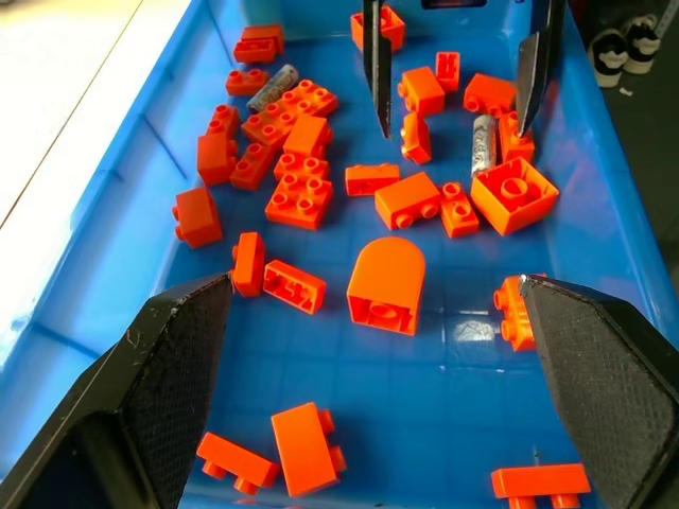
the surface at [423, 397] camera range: 0.181 m
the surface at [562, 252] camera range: 0.198 m
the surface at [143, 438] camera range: 0.061 m
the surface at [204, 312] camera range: 0.082 m
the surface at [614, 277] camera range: 0.155 m
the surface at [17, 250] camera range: 0.241 m
